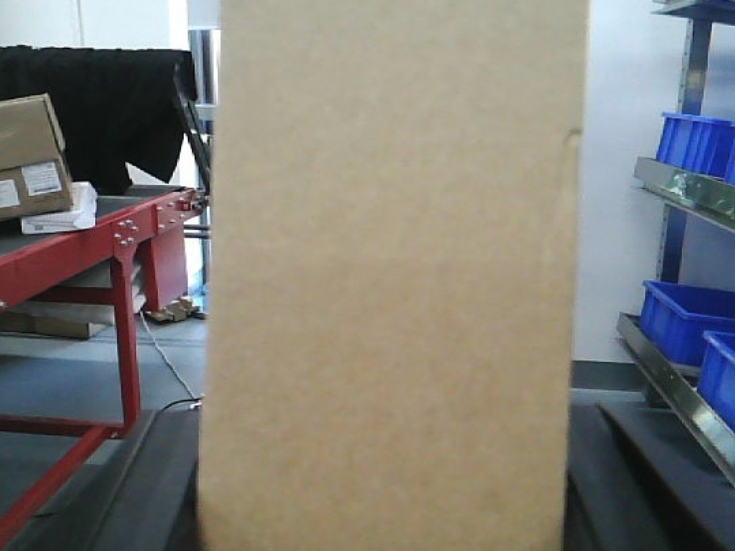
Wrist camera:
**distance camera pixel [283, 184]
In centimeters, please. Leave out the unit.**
7.9

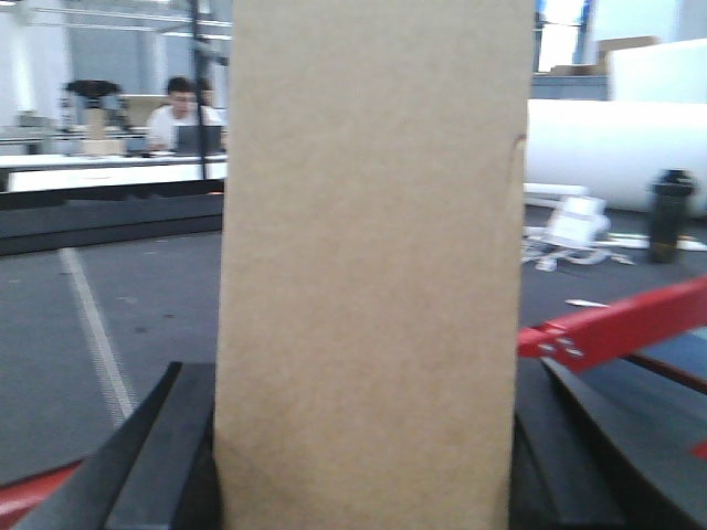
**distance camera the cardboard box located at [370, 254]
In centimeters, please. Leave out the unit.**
9.3

